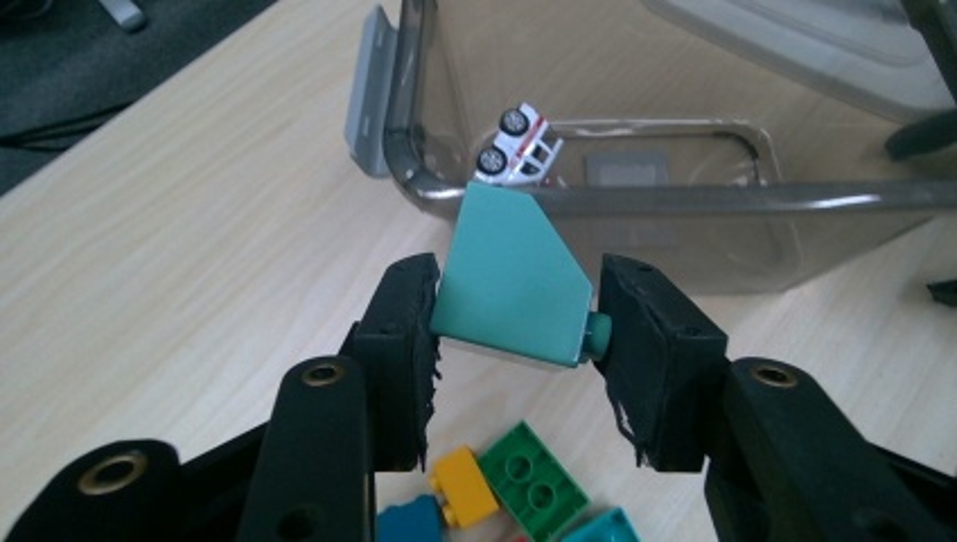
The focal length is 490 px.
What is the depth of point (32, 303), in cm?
31.4
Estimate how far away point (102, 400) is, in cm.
28.3
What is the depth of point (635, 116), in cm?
33.6
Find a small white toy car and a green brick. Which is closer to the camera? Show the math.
Small white toy car: at (513, 163), depth ≈ 27.7 cm
Green brick: at (542, 497), depth ≈ 22.8 cm
Comparison: 22.8 < 27.7
Closer: green brick
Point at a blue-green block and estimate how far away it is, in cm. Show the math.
Location: (513, 301)
Endpoints: (449, 256), (589, 291)
Size in the image = √((589 - 449)² + (291 - 256)²) = 144 px
Real size ≈ 2.9 cm
Depth = focal length × real size / size in the image = 490 × 2.9 / 144 = 9.9 cm
